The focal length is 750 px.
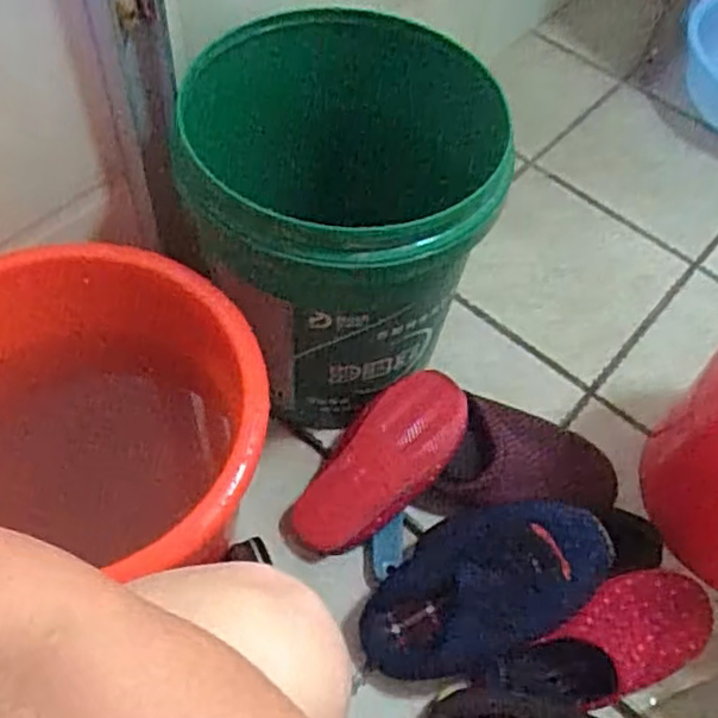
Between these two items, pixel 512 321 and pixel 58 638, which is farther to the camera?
pixel 512 321

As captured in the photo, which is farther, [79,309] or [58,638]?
[79,309]

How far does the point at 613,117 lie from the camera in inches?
50.19

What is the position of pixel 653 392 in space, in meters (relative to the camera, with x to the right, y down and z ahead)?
(0.381, 0.044, 0.970)

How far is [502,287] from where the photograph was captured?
3.552 feet

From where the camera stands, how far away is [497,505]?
80.6 cm

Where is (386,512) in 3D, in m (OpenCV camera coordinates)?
(0.032, 0.174, 0.846)

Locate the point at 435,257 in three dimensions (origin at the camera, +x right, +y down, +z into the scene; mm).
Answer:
(66, -87, 643)

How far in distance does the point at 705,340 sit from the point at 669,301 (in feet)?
0.248

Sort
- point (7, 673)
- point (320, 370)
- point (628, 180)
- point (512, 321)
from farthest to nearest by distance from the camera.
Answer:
point (628, 180) > point (512, 321) > point (320, 370) > point (7, 673)

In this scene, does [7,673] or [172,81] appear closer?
[7,673]

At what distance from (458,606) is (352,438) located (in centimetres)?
21.4

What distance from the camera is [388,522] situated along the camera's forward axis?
2.769 feet

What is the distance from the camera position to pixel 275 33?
2.403 feet

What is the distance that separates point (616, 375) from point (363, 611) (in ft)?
1.514

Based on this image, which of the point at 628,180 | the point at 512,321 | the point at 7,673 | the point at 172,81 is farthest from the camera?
the point at 628,180

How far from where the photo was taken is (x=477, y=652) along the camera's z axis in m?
0.751

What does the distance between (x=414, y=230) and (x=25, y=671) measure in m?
0.444

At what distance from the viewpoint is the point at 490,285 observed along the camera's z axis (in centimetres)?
107.8

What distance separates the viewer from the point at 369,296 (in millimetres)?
675

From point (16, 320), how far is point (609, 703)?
0.702m

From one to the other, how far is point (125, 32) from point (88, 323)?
270 millimetres

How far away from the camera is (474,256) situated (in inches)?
42.47
